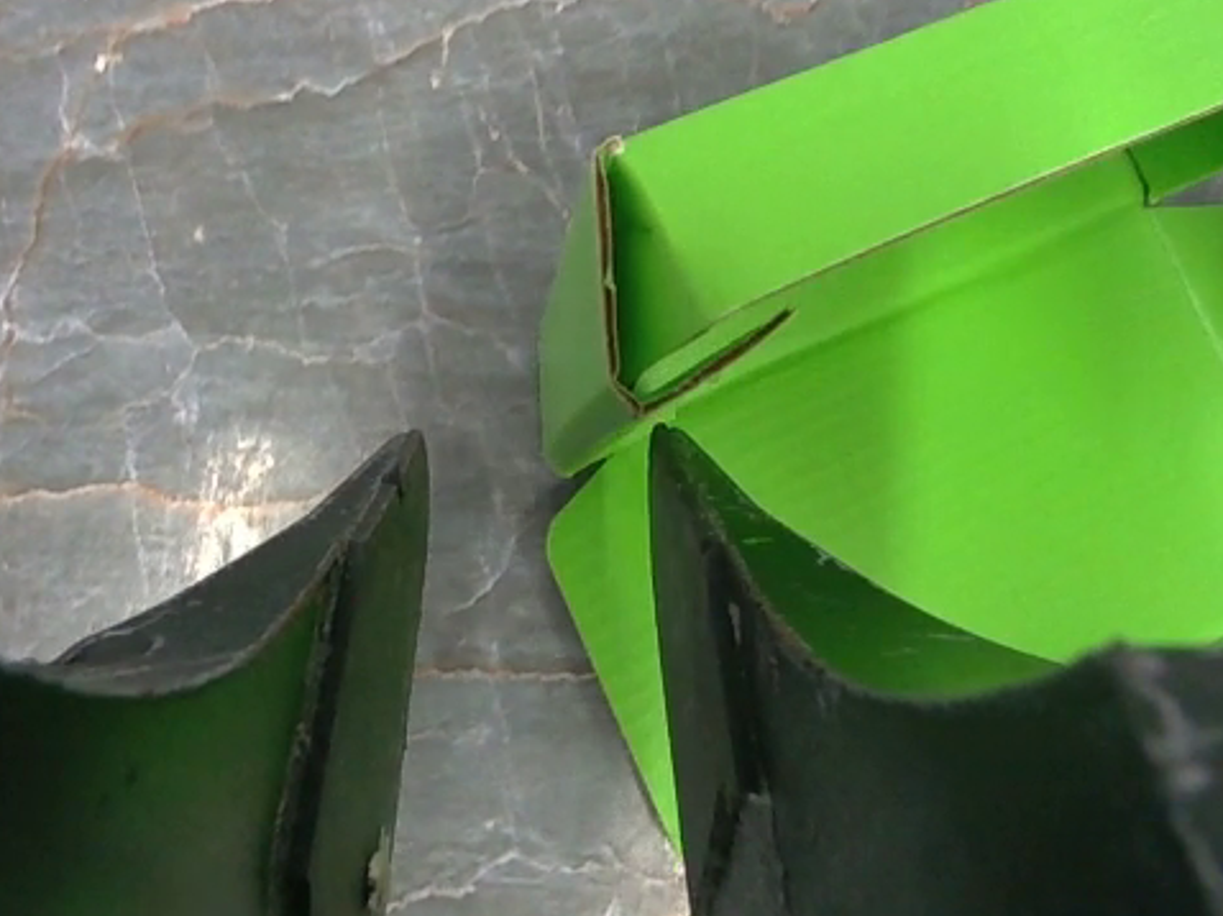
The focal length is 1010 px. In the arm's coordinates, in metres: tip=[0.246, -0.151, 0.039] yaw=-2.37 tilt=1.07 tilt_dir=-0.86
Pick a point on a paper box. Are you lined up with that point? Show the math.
Paper box: pixel (901, 277)
Spot straight below the gripper: (517, 474)
Gap right in the image ~ 0.070 m
Gap up in the image ~ 0.036 m
Image right, in the arm's axes = (cos(yaw), sin(yaw)) = (cos(-2.37), sin(-2.37)) = (-0.717, -0.697)
Image up, in the arm's axes = (-sin(yaw), cos(yaw)) = (0.697, -0.717)
Move = gap right * image right + gap up * image up = 0.070 * (-0.717, -0.697) + 0.036 * (0.697, -0.717) = (-0.025, -0.075) m
New position = tip + move = (0.246, -0.151) + (-0.025, -0.075) = (0.221, -0.226) m
Length of the move = sqrt((-0.025)**2 + (-0.075)**2) = 0.079 m
Lined up (within 0.02 m)? 0.079 >= 0.02, so no
